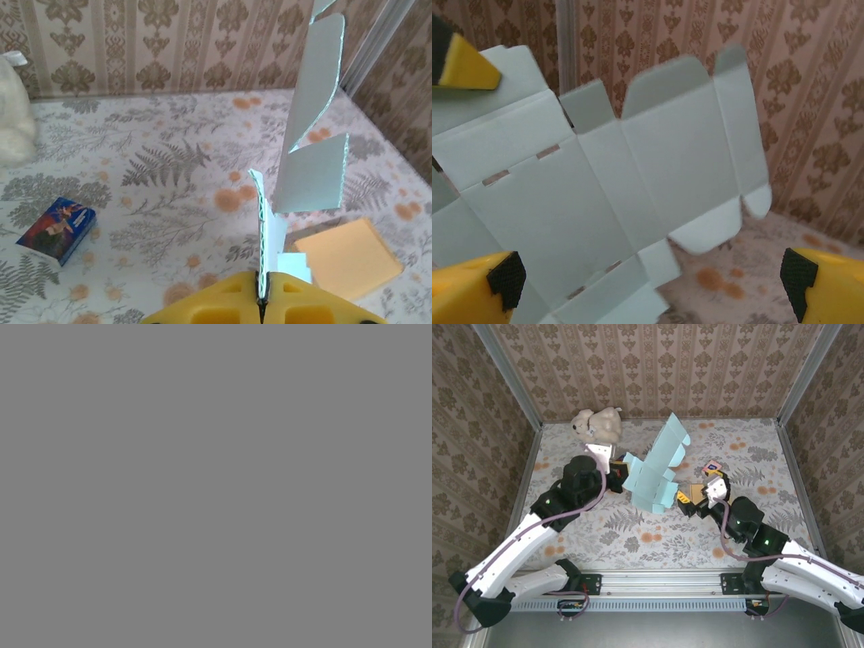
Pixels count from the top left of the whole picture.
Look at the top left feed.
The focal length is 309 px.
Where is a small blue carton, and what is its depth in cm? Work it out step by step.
Location: (57, 228)
Edge pixels: (40, 253), (77, 203)
Apparent span = sqrt((77 - 40)^2 + (253 - 203)^2) = 62 px
True span ≈ 7.1 cm
Distance from the camera = focal length * true span / apparent span = 309 * 7.1 / 62 = 35.4 cm
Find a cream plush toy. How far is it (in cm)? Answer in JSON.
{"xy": [12, 119], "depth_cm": 40.7}
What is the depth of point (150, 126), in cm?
55.9
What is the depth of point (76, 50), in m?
0.511
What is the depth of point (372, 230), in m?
0.505
